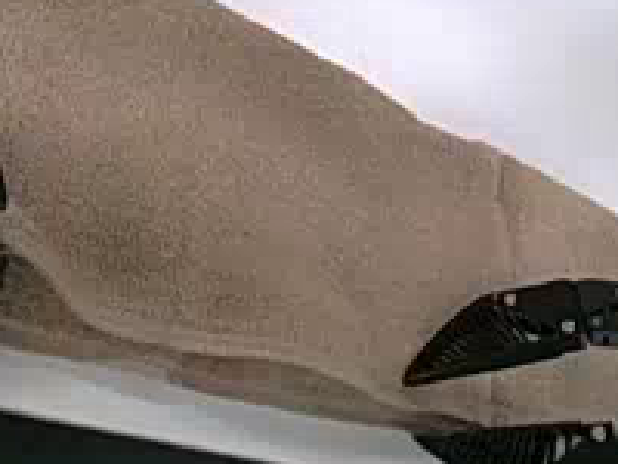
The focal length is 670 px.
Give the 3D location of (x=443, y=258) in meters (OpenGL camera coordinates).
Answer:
(0.069, -0.014, -0.360)

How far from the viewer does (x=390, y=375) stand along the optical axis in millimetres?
311

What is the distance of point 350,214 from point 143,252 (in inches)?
4.54

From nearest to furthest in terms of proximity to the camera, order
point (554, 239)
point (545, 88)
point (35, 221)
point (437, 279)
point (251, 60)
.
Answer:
point (35, 221)
point (251, 60)
point (437, 279)
point (554, 239)
point (545, 88)

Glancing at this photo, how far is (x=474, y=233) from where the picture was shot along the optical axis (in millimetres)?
380

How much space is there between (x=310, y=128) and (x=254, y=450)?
148mm

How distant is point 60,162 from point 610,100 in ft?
1.482

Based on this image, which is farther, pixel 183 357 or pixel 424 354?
pixel 424 354

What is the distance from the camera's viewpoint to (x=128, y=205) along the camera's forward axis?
0.811 ft

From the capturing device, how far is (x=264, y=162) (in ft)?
0.980

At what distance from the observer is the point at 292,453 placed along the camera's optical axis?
28.7cm

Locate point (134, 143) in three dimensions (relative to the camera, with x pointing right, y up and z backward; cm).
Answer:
(-6.8, 3.5, -25.6)

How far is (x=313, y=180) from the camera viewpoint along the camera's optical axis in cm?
31.7

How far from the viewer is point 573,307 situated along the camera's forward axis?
29.0 cm

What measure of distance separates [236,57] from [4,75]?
4.13 inches

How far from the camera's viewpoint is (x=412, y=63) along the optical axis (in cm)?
39.9

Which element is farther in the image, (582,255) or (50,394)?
(582,255)

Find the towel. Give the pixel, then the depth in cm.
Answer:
(227, 153), 28.5 cm
